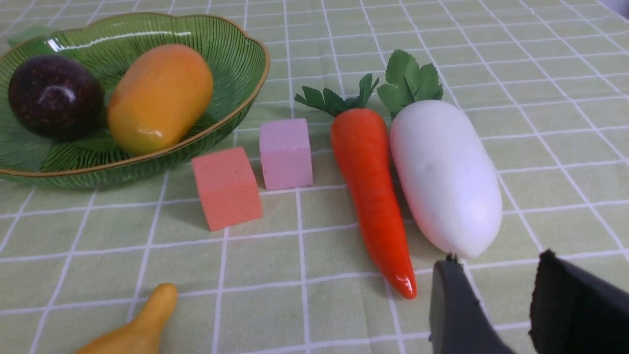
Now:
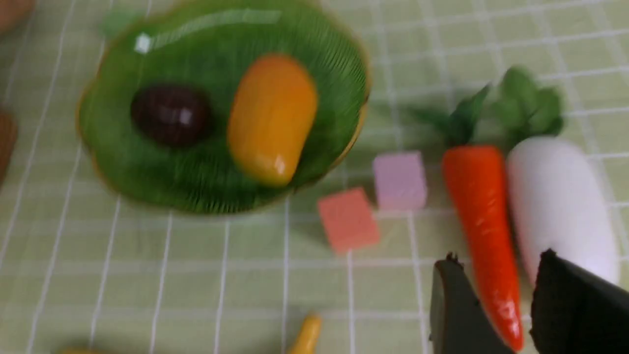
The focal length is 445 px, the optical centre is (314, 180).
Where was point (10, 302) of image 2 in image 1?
out of view
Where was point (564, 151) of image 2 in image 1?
[447, 106]
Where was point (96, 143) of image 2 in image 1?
out of view
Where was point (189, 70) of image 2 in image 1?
[91, 73]
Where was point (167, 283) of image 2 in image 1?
out of view
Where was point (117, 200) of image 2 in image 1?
out of view
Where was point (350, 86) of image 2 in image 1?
[251, 74]
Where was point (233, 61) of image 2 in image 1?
hidden
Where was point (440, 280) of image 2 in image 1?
on the gripper
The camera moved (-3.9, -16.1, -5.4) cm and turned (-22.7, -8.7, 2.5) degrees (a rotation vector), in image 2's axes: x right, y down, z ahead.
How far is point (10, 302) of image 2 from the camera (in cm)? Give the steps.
In image 1: out of view, so can't triangulate
Depth by eye ≈ 38.5 cm
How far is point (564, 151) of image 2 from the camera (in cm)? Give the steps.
In image 1: (447, 106)
Lens distortion: small
With the camera's turn undone = (447, 106) rotated by (22.7, 8.7, -2.5) degrees = (548, -122)
Parallax in y = -122 − 151 = -273 px
Pixels from centre = -122 − 180 = -302 px
Depth = (focal length × move down − pixels from centre × move ahead) ÷ parallax = (445 × (-16.1) − (-302) × (-5.4)) ÷ (-273) = (-7164.5 − 1630.8) ÷ (-273) = -8795.3 ÷ (-273) = 32.2 cm
